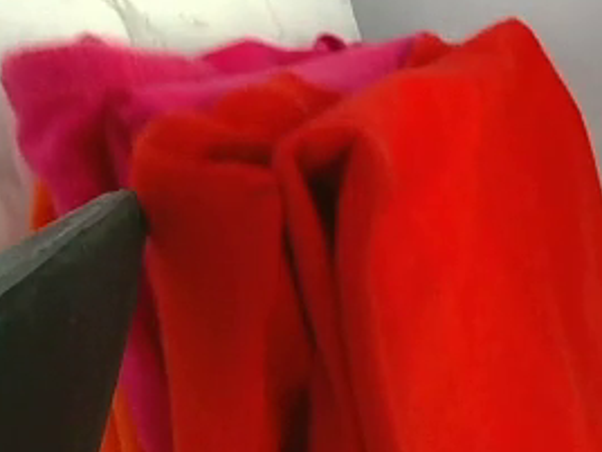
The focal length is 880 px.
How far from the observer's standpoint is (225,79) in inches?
8.32

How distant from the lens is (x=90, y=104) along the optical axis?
0.609 feet

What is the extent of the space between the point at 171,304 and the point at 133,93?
0.153 feet

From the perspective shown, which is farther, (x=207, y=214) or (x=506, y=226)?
(x=506, y=226)

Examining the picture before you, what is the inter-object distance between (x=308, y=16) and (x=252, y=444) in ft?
0.80

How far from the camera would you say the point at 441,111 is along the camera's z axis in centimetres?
25.6

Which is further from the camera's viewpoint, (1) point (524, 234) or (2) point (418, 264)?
(1) point (524, 234)

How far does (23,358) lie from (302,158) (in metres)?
0.09

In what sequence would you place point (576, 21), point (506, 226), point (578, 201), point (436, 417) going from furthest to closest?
point (576, 21)
point (578, 201)
point (506, 226)
point (436, 417)

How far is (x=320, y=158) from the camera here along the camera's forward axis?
188 mm

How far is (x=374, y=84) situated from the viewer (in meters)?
0.25

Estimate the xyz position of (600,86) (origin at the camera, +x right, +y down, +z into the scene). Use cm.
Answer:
(15.5, -7.1, 43.7)

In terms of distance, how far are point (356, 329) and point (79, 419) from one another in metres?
0.07

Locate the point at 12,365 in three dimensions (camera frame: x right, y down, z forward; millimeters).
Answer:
(-32, 15, 106)

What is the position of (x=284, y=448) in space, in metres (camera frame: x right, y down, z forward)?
(-0.003, 0.043, 0.180)

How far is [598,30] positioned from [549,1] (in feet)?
0.10

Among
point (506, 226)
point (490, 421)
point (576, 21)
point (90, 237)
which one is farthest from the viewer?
point (576, 21)

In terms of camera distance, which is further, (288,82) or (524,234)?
(524,234)

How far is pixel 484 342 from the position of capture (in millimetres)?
226

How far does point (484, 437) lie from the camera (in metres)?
0.21

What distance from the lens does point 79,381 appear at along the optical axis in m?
0.13

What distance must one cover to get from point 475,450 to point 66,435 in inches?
4.27

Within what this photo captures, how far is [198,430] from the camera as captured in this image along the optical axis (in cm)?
17.8
